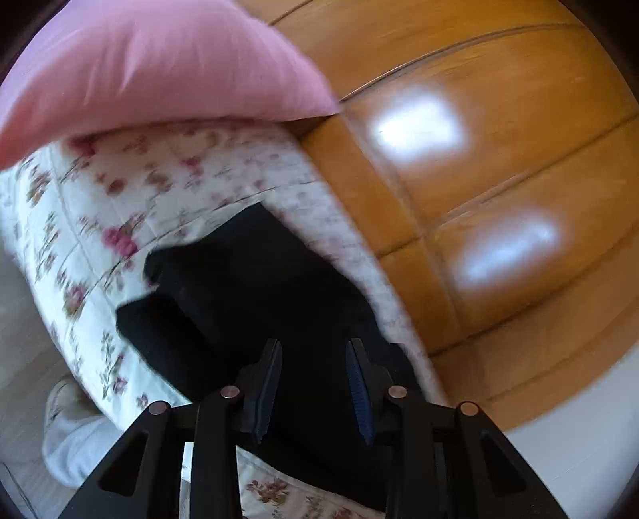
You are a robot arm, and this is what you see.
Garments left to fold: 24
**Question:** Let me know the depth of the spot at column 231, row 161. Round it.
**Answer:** 27 centimetres

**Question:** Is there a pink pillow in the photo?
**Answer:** Yes, there is a pink pillow.

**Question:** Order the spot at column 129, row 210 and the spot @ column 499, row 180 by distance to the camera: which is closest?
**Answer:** The spot at column 129, row 210

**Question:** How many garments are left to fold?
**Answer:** 24 garments

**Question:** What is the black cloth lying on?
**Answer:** The black cloth is lying on a white cover with a floral print.

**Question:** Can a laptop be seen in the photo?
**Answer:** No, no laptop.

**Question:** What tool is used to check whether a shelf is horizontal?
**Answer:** A spirit level

